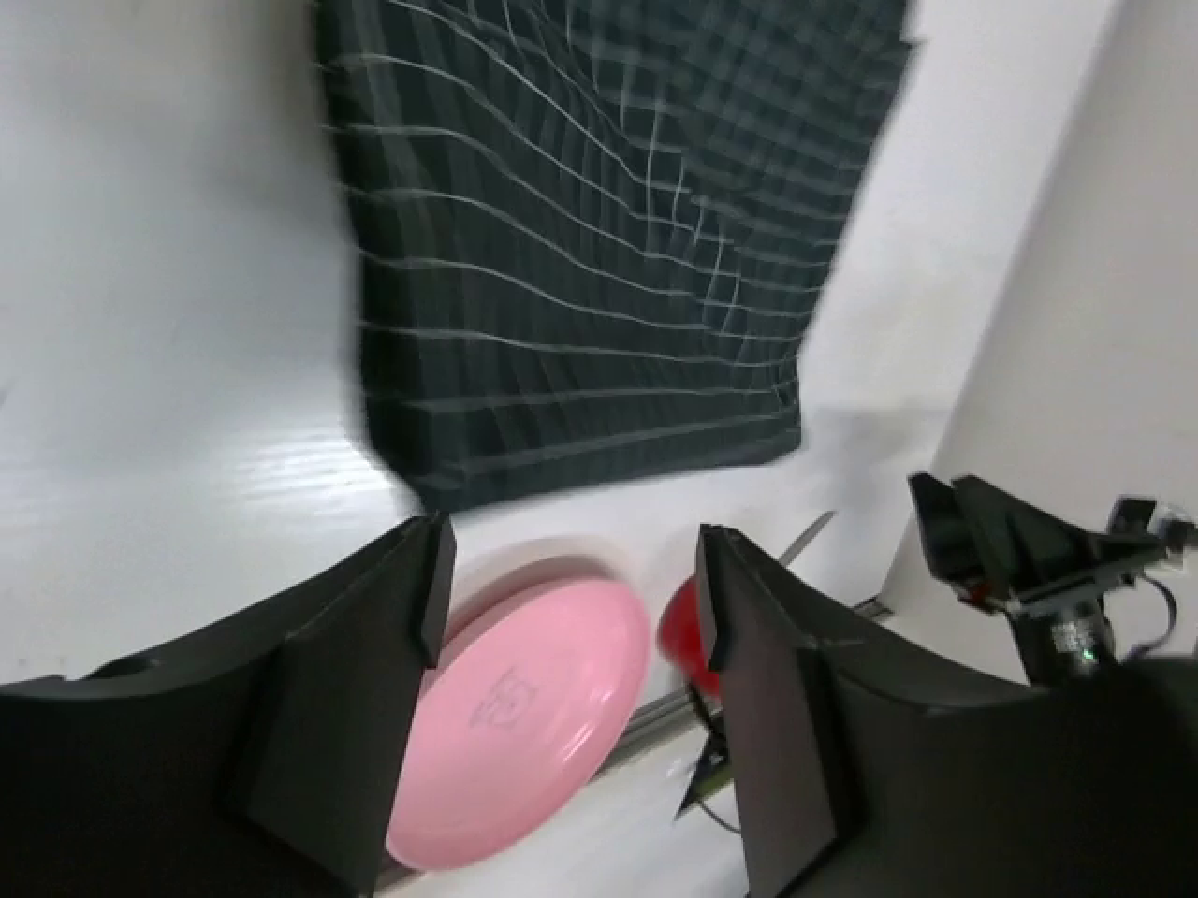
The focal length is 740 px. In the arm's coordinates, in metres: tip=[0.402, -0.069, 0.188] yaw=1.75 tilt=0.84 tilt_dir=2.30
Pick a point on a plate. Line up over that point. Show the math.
Plate: at (530, 700)
Spot straight below the gripper: (251, 335)
Offset right in the picture ≈ 0.121 m
Offset up in the picture ≈ -0.271 m
Picture right, in the arm's axes = (cos(yaw), sin(yaw)) = (cos(1.75), sin(1.75)) = (-0.178, 0.984)
Picture up, in the arm's axes = (-sin(yaw), cos(yaw)) = (-0.984, -0.178)
Move = offset right · picture right + offset up · picture up = 0.121 · (-0.178, 0.984) + (-0.271) · (-0.984, -0.178) = (0.245, 0.167) m
New position = tip + move = (0.402, -0.069) + (0.245, 0.167) = (0.647, 0.098) m
Length of the move = √(0.245² + 0.167²) = 0.297 m
Lined up before the move (within 0.02 m)? 0.297 ≥ 0.02, so no
